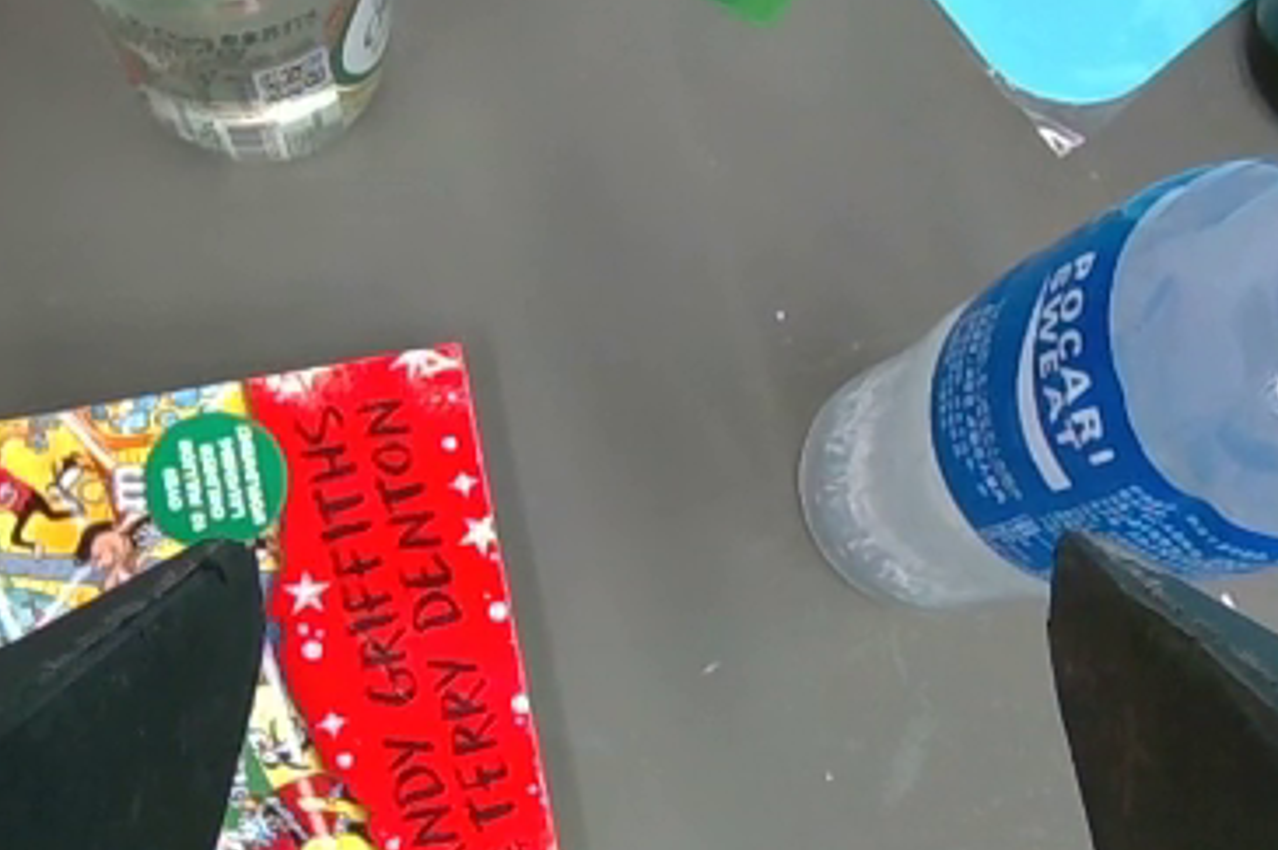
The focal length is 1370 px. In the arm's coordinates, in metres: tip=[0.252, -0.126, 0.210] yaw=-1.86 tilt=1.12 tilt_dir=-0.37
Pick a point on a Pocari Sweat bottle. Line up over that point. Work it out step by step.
Pocari Sweat bottle: at (1234, 376)
Going straight down, the gripper lands at: (536, 656)
Offset right in the image ≈ 0.083 m
Offset up in the image ≈ 0.030 m
Image right, in the arm's axes = (cos(yaw), sin(yaw)) = (cos(-1.86), sin(-1.86)) = (-0.285, -0.958)
Image up, in the arm's axes = (-sin(yaw), cos(yaw)) = (0.958, -0.285)
Move = offset right × image right + offset up × image up = 0.083 × (-0.285, -0.958) + 0.030 × (0.958, -0.285) = (0.005, -0.088) m
Goal = tip + move = (0.252, -0.126) + (0.005, -0.088) = (0.257, -0.214) m
Distance to move = √(0.005² + (-0.088)²) = 0.088 m
Lined up to begin with (within 0.02 m)? 0.088 ≥ 0.02, so no
